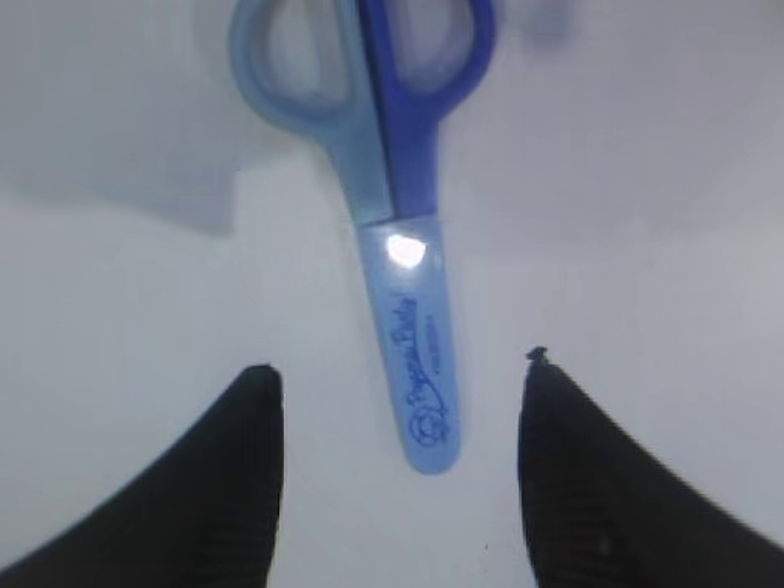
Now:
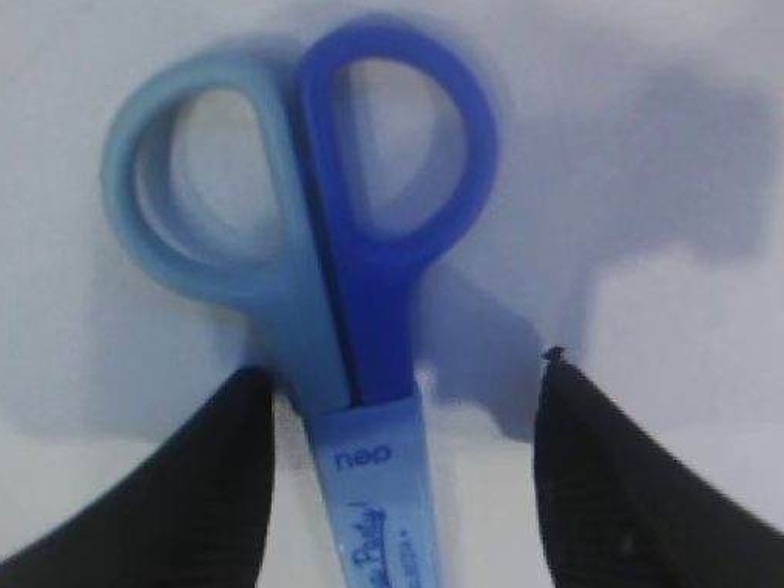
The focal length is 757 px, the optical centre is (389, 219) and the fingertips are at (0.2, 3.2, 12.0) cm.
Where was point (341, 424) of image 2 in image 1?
[385, 230]
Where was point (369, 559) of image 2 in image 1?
[404, 338]
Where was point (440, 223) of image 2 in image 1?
[454, 87]
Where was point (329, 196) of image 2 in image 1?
[382, 60]
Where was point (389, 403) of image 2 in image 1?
[420, 217]
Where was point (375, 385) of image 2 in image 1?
[410, 201]
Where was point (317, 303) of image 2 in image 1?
[371, 135]
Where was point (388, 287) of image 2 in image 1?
[418, 131]
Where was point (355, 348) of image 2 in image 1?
[396, 173]
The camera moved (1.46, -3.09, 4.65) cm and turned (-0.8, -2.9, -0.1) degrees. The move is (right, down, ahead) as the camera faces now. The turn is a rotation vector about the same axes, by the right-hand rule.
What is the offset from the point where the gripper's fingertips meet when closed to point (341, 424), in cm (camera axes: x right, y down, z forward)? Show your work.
In image 1: (385, 230)
Lens distortion: small
Corrected for the turn = (385, 230) rotated by (0.8, 2.9, 0.1) degrees = (423, 219)
Parallax in y = 219 - 424 = -205 px
Pixels from centre = 219 - 219 = 0 px
Depth = (focal length * move down - pixels from centre * move ahead) / parallax = (757 * (-3.09) - 0 * 4.65) / (-205) = (-2339.13 - 0) / (-205) = -2339.13 / (-205) = 11.4 cm
Right of the camera = (x - centre x) * depth / focal length = (341 - 389) * 11.4 / 757 = -0.7 cm
Down from the camera = (y - centre y) * depth / focal length = (424 - 219) * 11.4 / 757 = 3.1 cm
From the fingertips = (right, down, depth) - fingertips = (-0.7, 3.1, 11.4) - (0.2, 3.2, 12.0) = (-0.9, -0.1, -0.6) cm
If I closed now, would that point be between the fingertips? yes
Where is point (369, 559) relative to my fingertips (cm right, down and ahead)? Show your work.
In image 1: (404, 338)
Lens distortion: small
Corrected for the turn = (404, 338) rotated by (0.8, 2.9, 0.1) degrees = (442, 328)
Parallax in y = 328 - 559 = -231 px
Pixels from centre = 328 - 219 = 109 px
Depth = (focal length * move down - pixels from centre * move ahead) / parallax = (757 * (-3.09) - 109 * 4.65) / (-231) = (-2339.13 - 506.85) / (-231) = -2845.98 / (-231) = 12.3 cm
Right of the camera = (x - centre x) * depth / focal length = (369 - 389) * 12.3 / 757 = -0.3 cm
Down from the camera = (y - centre y) * depth / focal length = (559 - 219) * 12.3 / 757 = 5.5 cm
From the fingertips = (right, down, depth) - fingertips = (-0.3, 5.5, 12.3) - (0.2, 3.2, 12.0) = (-0.5, 2.3, 0.3) cm
If I closed now, would that point be between the fingertips? no
